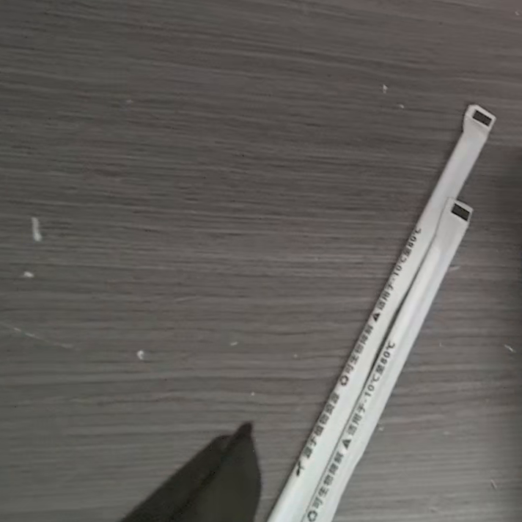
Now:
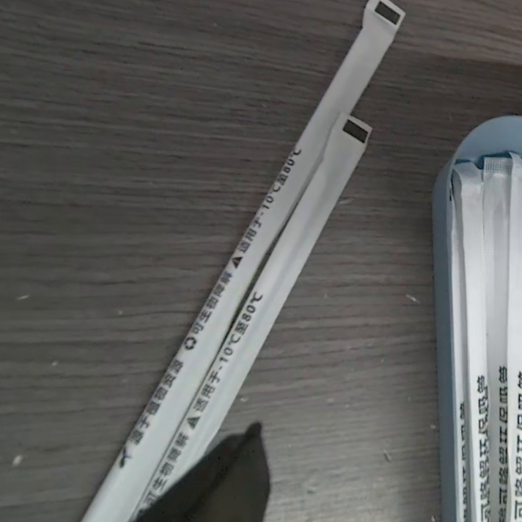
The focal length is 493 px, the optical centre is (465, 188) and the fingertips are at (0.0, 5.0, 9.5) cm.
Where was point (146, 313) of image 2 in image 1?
[312, 356]
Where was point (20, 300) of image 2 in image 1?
[232, 345]
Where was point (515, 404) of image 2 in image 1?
out of view
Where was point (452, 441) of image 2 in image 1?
out of view
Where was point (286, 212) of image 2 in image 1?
[410, 278]
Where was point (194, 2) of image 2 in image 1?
[344, 124]
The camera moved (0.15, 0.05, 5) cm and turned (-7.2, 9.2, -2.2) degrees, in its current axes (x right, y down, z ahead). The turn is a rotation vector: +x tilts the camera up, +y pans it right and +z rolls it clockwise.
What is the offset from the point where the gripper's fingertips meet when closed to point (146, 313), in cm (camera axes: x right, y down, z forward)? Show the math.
In image 1: (312, 356)
Lens distortion: small
With the camera's turn undone = (312, 356) rotated by (7.2, -9.2, 2.2) degrees = (221, 290)
Shift in x = 221 - 146 = 75 px
Pixels from centre = 221 - 465 = -244 px
Depth = (focal length * move right - pixels from centre * move ahead) / shift = (493 * 0.15 - (-244) * 5) / 75 = (73.95 - (-1220)) / 75 = 1293.95 / 75 = 17.3 cm
Right of the camera ≈ -11.3 cm
Down from the camera ≈ 4.1 cm
Offset = (right, down, depth) - fingertips = (-11.3, 4.1, 17.3) - (0.0, 5.0, 9.5) = (-11.3, -0.9, 7.8) cm
Between the fingers? no
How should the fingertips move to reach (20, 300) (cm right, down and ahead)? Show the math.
In image 1: (232, 345)
Lens distortion: small
With the camera's turn undone = (232, 345) rotated by (7.2, -9.2, 2.2) degrees = (131, 279)
Shift in x = 131 - 20 = 111 px
Pixels from centre = 131 - 465 = -334 px
Depth = (focal length * move right - pixels from centre * move ahead) / shift = (493 * 0.15 - (-334) * 5) / 111 = (73.95 - (-1670)) / 111 = 1743.95 / 111 = 15.7 cm
Right of the camera ≈ -14.3 cm
Down from the camera ≈ 3.4 cm
Offset = (right, down, depth) - fingertips = (-14.3, 3.4, 15.7) - (0.0, 5.0, 9.5) = (-14.3, -1.6, 6.2) cm
Between the fingers? no
